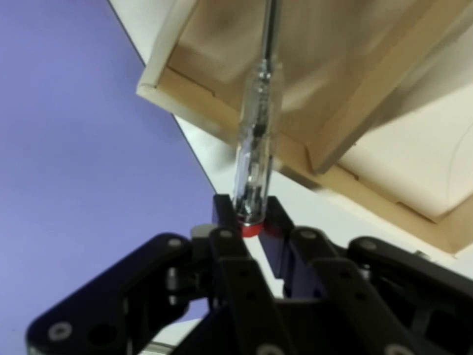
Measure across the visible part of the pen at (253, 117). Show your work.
True size ≈ 1.3 cm
Opposite edges: (240, 116), (271, 119)
Size in the image = √((271 − 240)² + (119 − 116)²) = 31 px
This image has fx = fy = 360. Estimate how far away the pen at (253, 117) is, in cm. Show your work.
Distance from the camera = focal length × true size / size in the image = 360 × 1.3 / 31 = 15.1 cm
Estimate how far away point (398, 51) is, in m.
0.149
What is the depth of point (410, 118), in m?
0.169
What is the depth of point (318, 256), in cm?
11.5
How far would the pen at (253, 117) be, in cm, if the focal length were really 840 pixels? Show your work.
Distance from the camera = focal length × true size / size in the image = 840 × 1.3 / 31 = 35.2 cm
